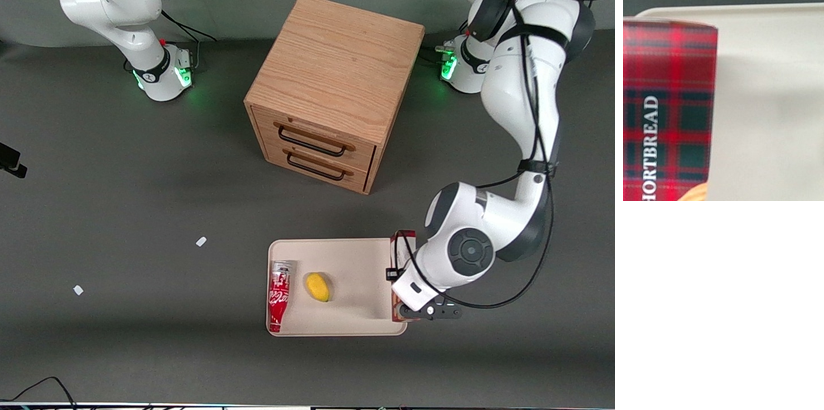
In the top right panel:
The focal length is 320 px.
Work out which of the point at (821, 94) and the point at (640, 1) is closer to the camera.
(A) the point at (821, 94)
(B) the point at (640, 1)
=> B
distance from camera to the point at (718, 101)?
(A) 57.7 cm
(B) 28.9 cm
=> B
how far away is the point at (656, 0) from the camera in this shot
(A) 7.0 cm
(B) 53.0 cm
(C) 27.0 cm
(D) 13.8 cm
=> C
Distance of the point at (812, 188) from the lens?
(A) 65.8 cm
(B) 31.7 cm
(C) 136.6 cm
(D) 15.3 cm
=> B
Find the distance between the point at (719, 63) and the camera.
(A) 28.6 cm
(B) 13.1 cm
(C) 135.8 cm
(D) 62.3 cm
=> A
